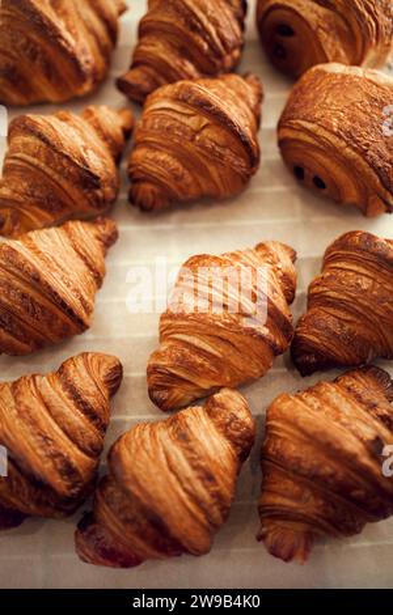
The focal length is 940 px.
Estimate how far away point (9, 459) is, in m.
0.600
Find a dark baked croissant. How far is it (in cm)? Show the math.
Position in the image: (169, 486)
Edge pixels: (92, 563), (246, 404)
Size in the image = √((246 - 92)² + (563 - 404)²) = 221 px
True size ≈ 14.0 cm
Depth = focal length · true size / size in the image = 940 · 14.0 / 221 = 59.5 cm
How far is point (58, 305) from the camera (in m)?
0.644
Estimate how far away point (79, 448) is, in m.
0.612
